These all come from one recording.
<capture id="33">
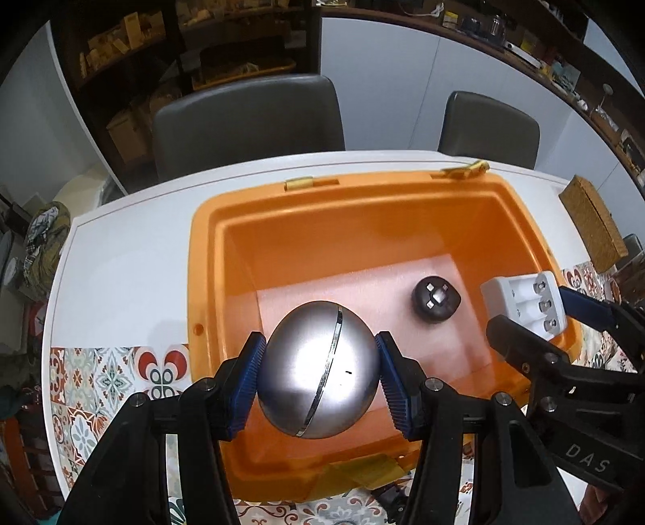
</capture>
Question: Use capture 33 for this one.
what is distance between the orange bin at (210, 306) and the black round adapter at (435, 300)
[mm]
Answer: 221 mm

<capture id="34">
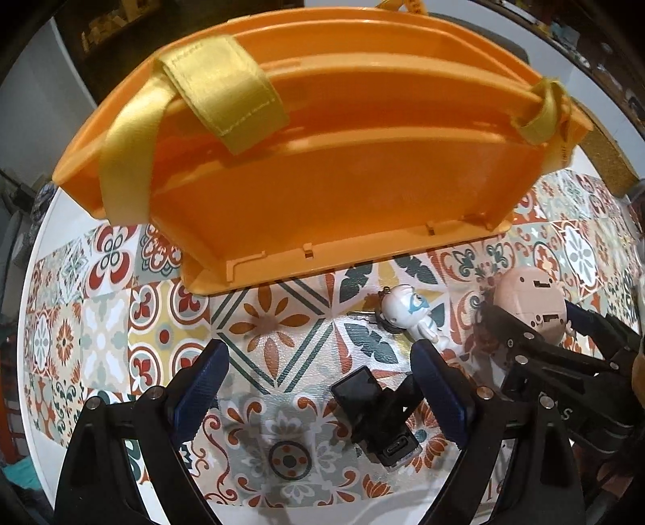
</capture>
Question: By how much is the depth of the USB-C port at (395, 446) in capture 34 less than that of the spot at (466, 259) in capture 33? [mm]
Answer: 154 mm

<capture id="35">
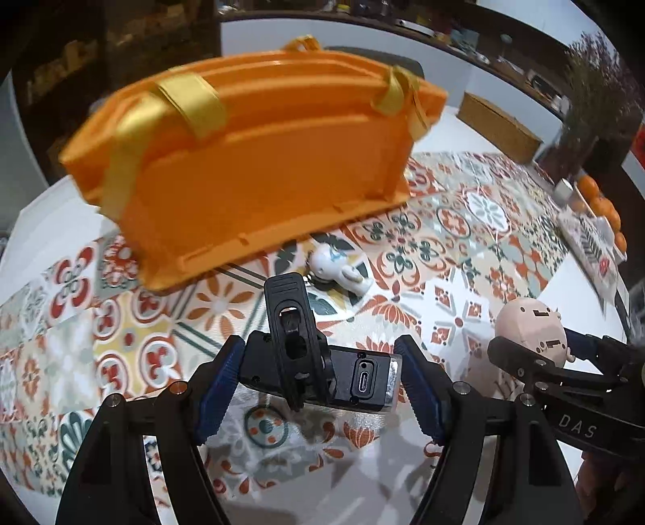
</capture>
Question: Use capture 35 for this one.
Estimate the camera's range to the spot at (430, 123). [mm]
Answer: 173 mm

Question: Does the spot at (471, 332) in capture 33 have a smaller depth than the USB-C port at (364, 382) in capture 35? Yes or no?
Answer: no

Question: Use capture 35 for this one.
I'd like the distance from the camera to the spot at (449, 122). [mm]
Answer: 515 mm

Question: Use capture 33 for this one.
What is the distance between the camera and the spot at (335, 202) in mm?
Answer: 179 mm

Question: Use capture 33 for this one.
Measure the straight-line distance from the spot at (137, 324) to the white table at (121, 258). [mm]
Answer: 126 mm

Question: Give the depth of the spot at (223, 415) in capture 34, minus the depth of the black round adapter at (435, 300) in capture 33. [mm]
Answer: -99 mm

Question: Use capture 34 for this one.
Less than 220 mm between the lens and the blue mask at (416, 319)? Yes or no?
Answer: yes

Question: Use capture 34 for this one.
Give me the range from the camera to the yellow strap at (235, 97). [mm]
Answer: 48 mm

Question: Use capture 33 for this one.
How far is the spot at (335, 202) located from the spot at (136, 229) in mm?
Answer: 354 mm

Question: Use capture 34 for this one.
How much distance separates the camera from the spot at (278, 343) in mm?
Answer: 166 mm

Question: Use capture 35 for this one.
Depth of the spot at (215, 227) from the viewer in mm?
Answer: 179 mm

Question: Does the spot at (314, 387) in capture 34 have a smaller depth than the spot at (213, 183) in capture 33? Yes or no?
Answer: yes

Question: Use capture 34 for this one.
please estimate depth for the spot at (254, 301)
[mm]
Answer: 178 mm

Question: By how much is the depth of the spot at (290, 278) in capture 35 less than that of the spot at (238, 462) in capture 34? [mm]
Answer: 43 mm

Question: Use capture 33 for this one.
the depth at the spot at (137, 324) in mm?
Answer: 262 mm

